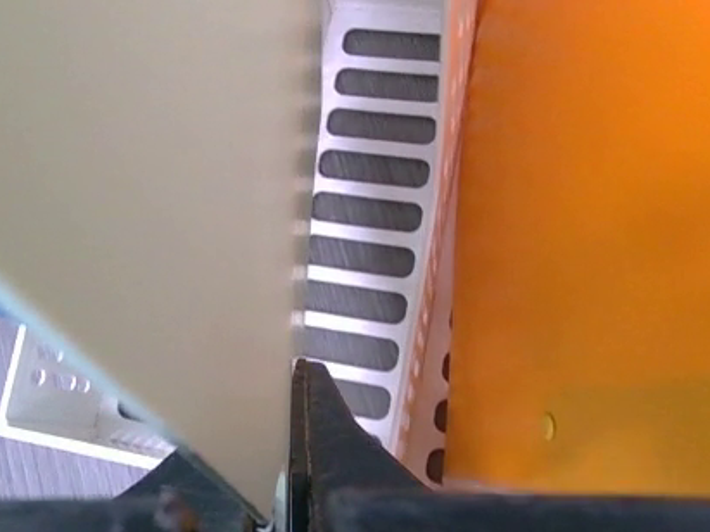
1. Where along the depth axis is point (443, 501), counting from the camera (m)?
It's 0.03 m away.
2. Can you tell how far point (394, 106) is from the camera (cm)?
Roughly 40 cm from the viewpoint.
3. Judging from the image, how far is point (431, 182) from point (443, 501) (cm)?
About 35 cm, straight-line.
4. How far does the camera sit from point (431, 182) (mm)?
Looks like 381 mm.
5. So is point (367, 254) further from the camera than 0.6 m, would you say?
No
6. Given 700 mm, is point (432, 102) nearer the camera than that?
Yes
